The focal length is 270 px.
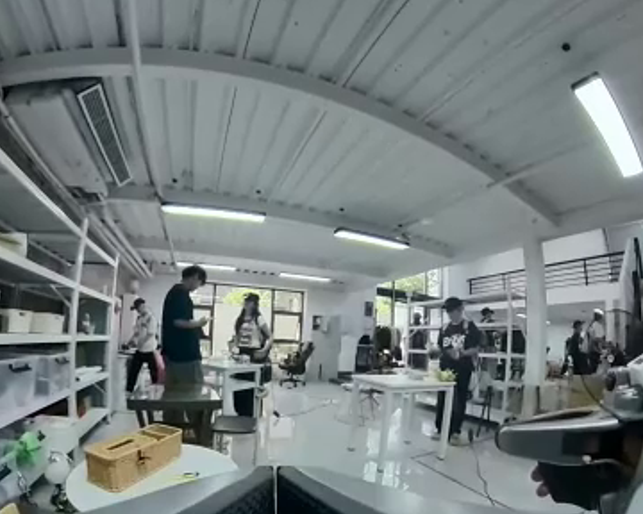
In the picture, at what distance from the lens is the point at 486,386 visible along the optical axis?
2.99m

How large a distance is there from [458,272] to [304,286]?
4.03 metres

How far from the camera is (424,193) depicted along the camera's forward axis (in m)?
3.38

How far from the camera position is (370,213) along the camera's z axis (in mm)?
3951

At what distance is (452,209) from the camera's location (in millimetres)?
3614

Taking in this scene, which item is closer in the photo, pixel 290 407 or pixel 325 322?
pixel 290 407

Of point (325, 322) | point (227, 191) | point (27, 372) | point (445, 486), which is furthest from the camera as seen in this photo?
point (325, 322)

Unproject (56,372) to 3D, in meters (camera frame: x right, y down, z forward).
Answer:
(-1.753, 0.648, 1.140)

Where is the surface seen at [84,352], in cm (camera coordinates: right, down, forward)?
(-254.8, 88.3, 209.0)

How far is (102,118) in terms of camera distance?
5.439 feet

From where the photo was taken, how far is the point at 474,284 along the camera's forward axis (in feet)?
22.31

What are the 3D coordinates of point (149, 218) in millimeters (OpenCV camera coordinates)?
(-2653, -743, 3822)

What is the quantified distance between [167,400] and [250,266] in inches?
161.91

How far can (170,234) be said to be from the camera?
4495 mm

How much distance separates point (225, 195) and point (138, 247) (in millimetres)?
2395

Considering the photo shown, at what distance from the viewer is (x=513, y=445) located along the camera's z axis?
0.569 ft

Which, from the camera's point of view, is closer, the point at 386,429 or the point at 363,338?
the point at 386,429

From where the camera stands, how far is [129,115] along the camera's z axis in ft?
6.53

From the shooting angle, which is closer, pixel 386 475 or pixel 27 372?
pixel 27 372

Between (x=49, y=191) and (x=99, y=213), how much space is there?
2.857 ft

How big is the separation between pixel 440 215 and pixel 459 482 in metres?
3.00

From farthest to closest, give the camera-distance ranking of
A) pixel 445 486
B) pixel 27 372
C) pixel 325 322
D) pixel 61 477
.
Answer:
pixel 325 322 → pixel 445 486 → pixel 27 372 → pixel 61 477

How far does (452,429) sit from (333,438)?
1472mm
